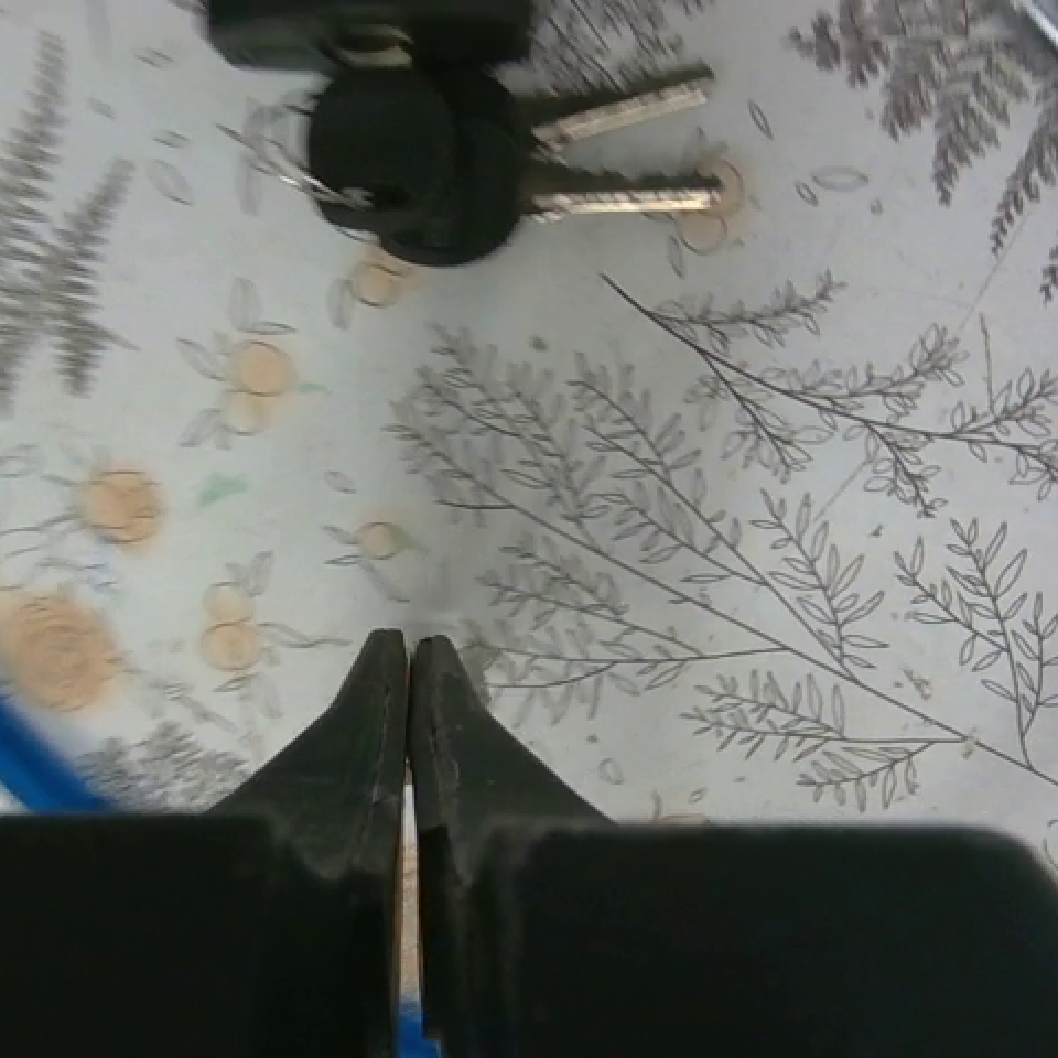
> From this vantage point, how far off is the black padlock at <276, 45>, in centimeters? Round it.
17 centimeters or so.
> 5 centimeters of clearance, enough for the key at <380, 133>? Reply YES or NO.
YES
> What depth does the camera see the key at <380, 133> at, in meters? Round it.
Approximately 0.16 meters.
